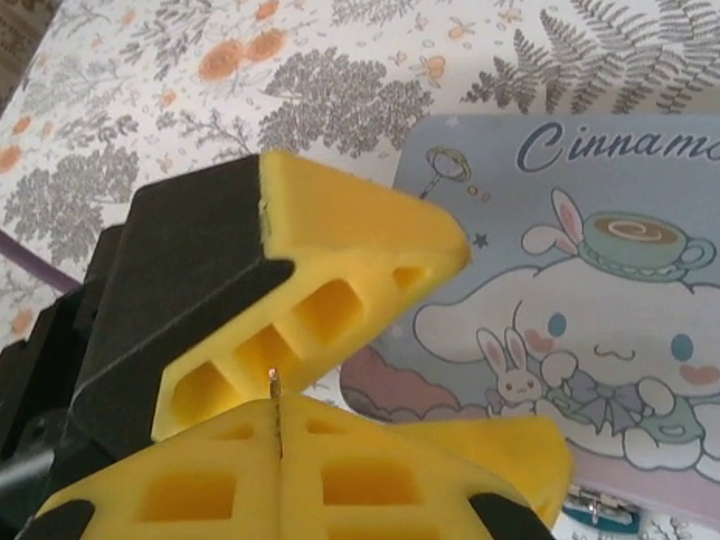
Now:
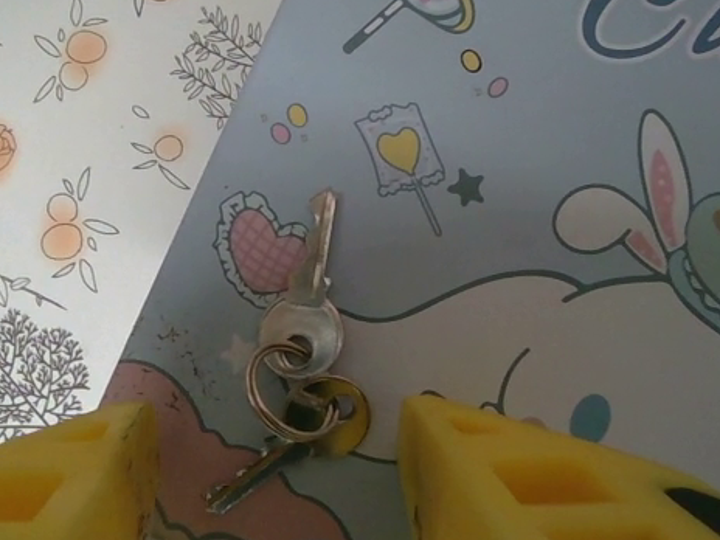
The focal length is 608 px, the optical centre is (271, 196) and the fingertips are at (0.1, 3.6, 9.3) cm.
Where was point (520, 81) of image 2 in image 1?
[495, 192]
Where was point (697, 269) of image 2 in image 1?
[592, 248]
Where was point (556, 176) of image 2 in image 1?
[518, 225]
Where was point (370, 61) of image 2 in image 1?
[430, 201]
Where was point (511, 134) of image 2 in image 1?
[495, 214]
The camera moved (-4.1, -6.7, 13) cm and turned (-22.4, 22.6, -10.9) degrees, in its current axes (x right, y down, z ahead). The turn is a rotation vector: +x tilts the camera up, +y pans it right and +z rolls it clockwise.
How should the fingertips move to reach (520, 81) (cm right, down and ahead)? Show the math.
Same point in image 1: (495, 192)
Lens distortion: small
With the camera's turn undone = (495, 192) rotated by (22.4, -22.6, 10.9) degrees = (271, -31)
Shift in x = 271 - 520 = -249 px
Pixels from centre = 271 - 271 = 0 px
Depth = (focal length · move right - pixels from centre · move ahead) / shift = (608 · (-4.1) - 0 · 13) / (-249) = (-2492.8 - 0) / (-249) = -2492.8 / (-249) = 10.0 cm
Right of the camera = (x - centre x) · depth / focal length = (520 - 271) · 10.0 / 608 = 4.1 cm
Down from the camera = (y - centre y) · depth / focal length = (81 - 196) · 10.0 / 608 = -1.9 cm
From the fingertips = (right, down, depth) - fingertips = (4.1, -1.9, 10.0) - (0.1, 3.6, 9.3) = (4.0, -5.5, 0.7) cm
Between the fingers? no
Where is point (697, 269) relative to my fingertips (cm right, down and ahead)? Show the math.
Same point in image 1: (592, 248)
Lens distortion: small
With the camera's turn undone = (592, 248) rotated by (22.4, -22.6, 10.9) degrees = (338, 45)
Shift in x = 338 - 697 = -359 px
Pixels from centre = 338 - 271 = 67 px
Depth = (focal length · move right - pixels from centre · move ahead) / shift = (608 · (-4.1) - 67 · 13) / (-359) = (-2492.8 - 871) / (-359) = -3363.8 / (-359) = 9.4 cm
Right of the camera = (x - centre x) · depth / focal length = (697 - 271) · 9.4 / 608 = 6.6 cm
Down from the camera = (y - centre y) · depth / focal length = (269 - 196) · 9.4 / 608 = 1.1 cm
From the fingertips = (right, down, depth) - fingertips = (6.6, 1.1, 9.4) - (0.1, 3.6, 9.3) = (6.5, -2.5, 0.1) cm
Between the fingers? no
